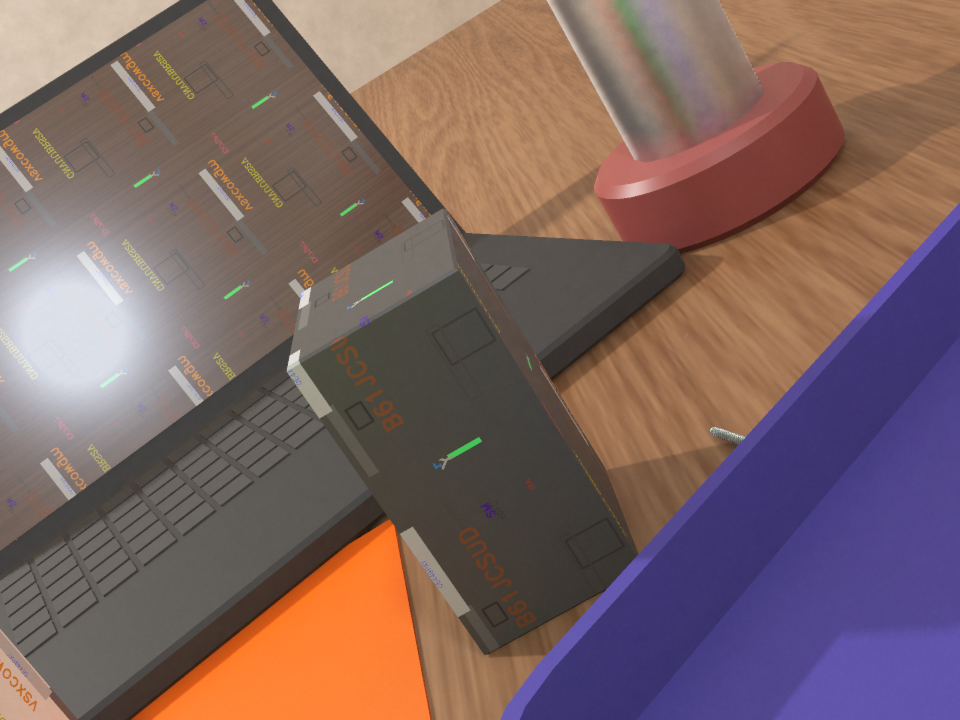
The photo places the spot at pixel (x=129, y=242) at a depth of 26.1 in.
From the lens, the box near (x=459, y=433) is about 13.1 in away.
From where the picture was taken, the laptop near (x=190, y=334) is about 25.9 in away.
The z-distance from the camera to the spot at pixel (x=707, y=88) is 20.3 in.
As for the spot at pixel (x=21, y=117) and the spot at pixel (x=92, y=611), the farther away is the spot at pixel (x=21, y=117).
From the spot at pixel (x=41, y=502) to the box near (x=459, y=433) it is 14.2 in.
Measured from the camera, the spot at pixel (x=41, y=502) is 24.6 in away.
